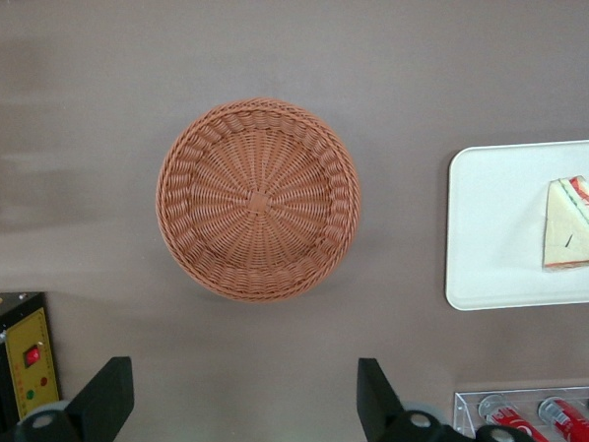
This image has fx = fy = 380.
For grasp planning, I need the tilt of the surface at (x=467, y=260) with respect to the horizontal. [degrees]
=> About 0°.
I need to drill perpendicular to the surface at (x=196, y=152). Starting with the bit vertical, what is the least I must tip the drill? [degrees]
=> About 54°.
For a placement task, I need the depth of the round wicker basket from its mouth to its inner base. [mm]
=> About 46 millimetres.
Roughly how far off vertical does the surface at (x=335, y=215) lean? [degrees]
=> About 37°.
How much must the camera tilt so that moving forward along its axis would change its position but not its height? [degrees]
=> About 80°.
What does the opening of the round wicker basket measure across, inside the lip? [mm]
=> About 273 millimetres.
